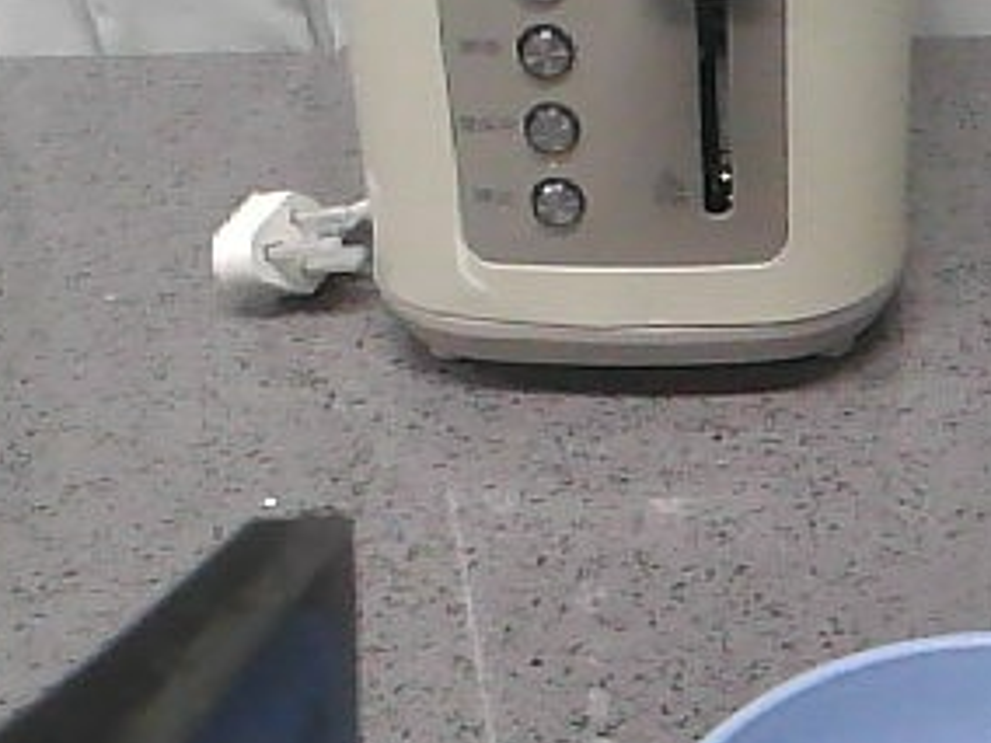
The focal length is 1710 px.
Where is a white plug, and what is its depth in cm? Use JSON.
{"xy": [277, 242], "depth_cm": 50.2}
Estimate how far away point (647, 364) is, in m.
0.459
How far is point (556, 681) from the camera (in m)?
0.374
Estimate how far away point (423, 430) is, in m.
0.458
